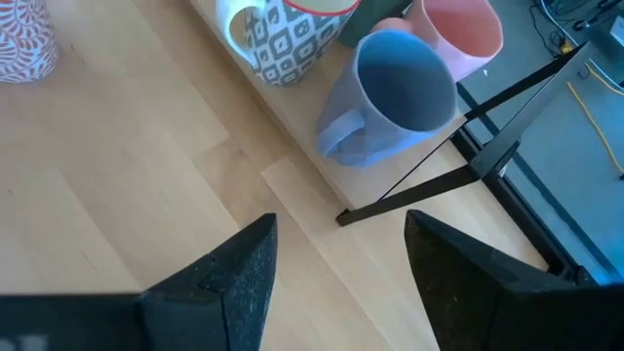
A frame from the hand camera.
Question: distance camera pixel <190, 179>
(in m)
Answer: 0.294m

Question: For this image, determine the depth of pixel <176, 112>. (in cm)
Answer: 30.9cm

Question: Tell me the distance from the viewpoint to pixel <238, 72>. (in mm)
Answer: 346mm

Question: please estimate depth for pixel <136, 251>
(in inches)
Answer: 10.3in

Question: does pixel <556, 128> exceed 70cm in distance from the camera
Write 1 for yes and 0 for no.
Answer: 1

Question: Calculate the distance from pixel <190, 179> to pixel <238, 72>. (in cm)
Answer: 13.1cm

